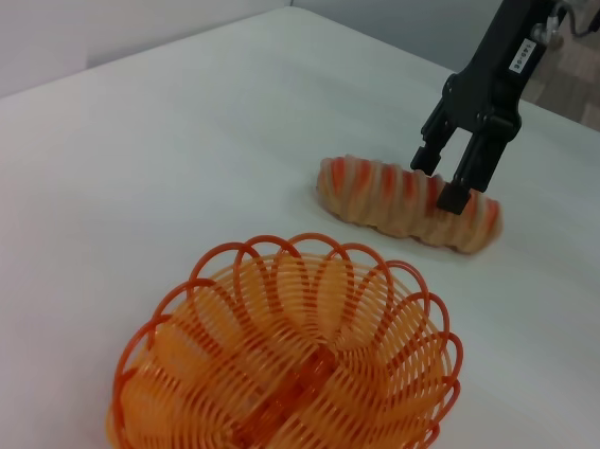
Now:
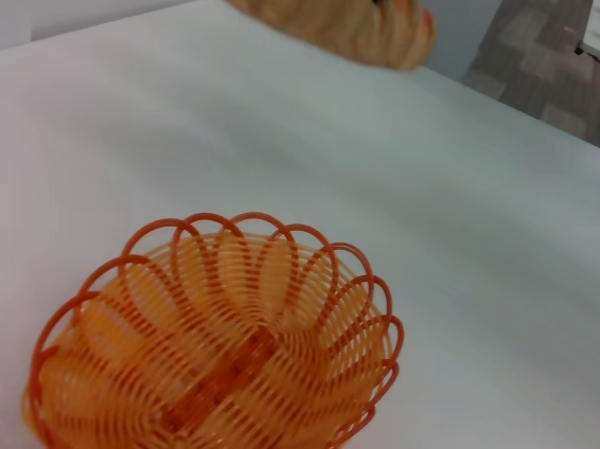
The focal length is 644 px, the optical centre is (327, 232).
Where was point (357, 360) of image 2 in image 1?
[417, 377]
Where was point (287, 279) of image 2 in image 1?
[344, 296]
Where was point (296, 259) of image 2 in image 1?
[351, 278]
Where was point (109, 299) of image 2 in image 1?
[180, 321]
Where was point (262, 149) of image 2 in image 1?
[310, 167]
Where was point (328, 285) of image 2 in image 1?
[383, 302]
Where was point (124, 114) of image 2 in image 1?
[178, 138]
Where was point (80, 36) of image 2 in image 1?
[132, 62]
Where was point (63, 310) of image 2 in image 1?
[139, 334]
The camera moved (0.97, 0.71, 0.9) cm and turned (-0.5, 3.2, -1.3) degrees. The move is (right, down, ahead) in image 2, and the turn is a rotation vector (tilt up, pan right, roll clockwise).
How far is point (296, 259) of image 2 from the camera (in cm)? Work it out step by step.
Same point in image 1: (351, 278)
Lens distortion: small
Corrected for the turn = (351, 278) rotated by (0.5, -3.2, 1.3) degrees = (314, 272)
Shift in x = 314 - 296 = 18 px
Pixels from centre = 314 - 327 = -13 px
Depth = (focal length * move right - pixels from centre * move ahead) / shift = (644 * 0.97 - (-13) * 0.9) / 18 = (624.68 - (-11.7)) / 18 = 636.38 / 18 = 35.4 cm
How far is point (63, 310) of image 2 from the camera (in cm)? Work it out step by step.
Same point in image 1: (139, 334)
Lens distortion: small
Corrected for the turn = (139, 334) rotated by (0.5, -3.2, 1.3) degrees = (97, 325)
Shift in x = 97 - 63 = 34 px
Pixels from centre = 97 - 327 = -230 px
Depth = (focal length * move right - pixels from centre * move ahead) / shift = (644 * 0.97 - (-230) * 0.9) / 34 = (624.68 - (-207)) / 34 = 831.68 / 34 = 24.5 cm
